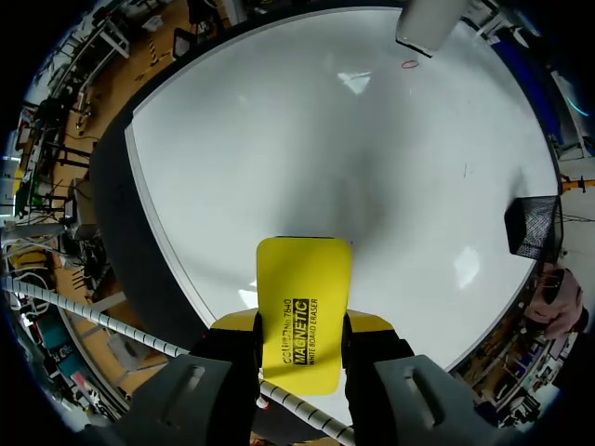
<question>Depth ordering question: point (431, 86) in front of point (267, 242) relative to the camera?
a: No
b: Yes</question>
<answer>a</answer>
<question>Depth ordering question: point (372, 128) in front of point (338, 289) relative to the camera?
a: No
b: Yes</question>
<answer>a</answer>
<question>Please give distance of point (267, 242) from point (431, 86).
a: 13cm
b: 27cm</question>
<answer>b</answer>
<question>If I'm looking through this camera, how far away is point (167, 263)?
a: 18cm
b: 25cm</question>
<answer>a</answer>
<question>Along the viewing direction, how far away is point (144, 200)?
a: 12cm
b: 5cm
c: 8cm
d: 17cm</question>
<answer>d</answer>
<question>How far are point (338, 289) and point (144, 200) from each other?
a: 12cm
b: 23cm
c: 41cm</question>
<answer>b</answer>
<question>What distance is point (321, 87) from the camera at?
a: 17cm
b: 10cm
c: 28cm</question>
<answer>a</answer>
